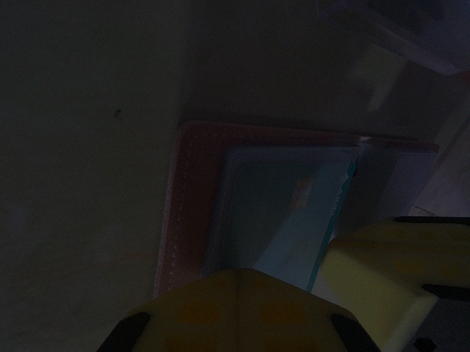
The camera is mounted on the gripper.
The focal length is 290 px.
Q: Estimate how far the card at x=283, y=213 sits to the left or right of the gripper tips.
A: right 0.015 m
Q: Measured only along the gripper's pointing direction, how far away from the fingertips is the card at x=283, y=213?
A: 0.010 m
